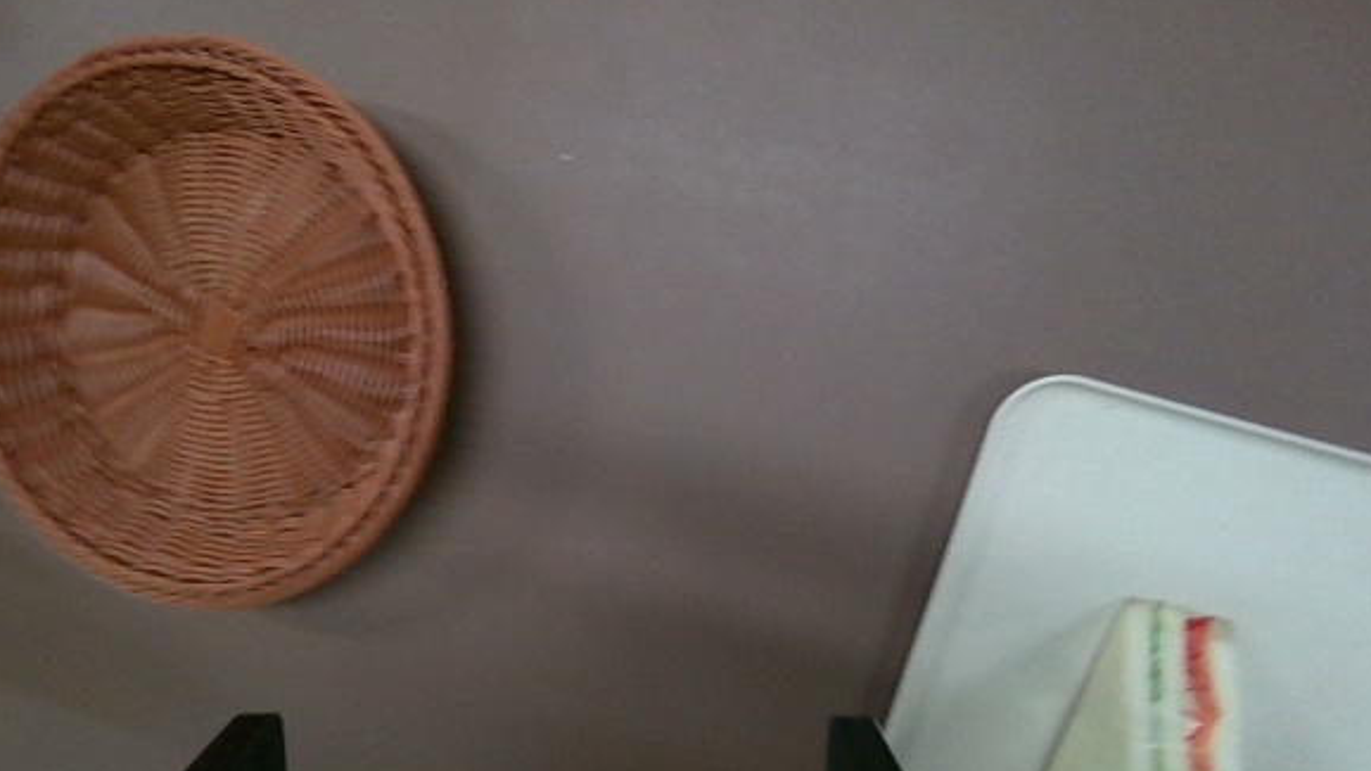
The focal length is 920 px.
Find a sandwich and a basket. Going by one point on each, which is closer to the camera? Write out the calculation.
Sandwich: at (1163, 743), depth ≈ 40.8 cm
Basket: at (200, 314), depth ≈ 51.0 cm
Compare the depths: 40.8 < 51.0
Closer: sandwich
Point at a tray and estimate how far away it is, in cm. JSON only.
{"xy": [1199, 539], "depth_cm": 44.4}
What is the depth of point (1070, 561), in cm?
45.7
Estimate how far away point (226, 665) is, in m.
0.556
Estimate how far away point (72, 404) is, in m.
0.534
